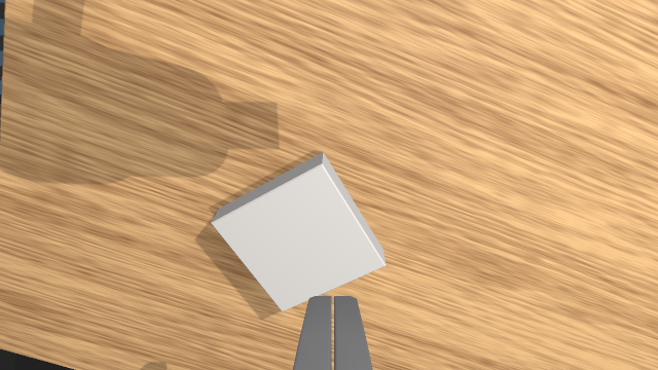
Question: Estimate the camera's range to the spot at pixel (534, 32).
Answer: 20.7 cm.

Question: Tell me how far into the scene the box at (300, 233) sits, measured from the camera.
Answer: 23.9 cm.

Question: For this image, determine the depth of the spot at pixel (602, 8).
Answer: 20.2 cm.

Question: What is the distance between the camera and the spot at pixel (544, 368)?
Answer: 30.8 cm.

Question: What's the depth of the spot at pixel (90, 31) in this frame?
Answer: 21.2 cm.

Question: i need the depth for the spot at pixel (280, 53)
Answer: 21.5 cm.

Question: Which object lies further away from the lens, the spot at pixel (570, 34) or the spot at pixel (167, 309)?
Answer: The spot at pixel (167, 309).

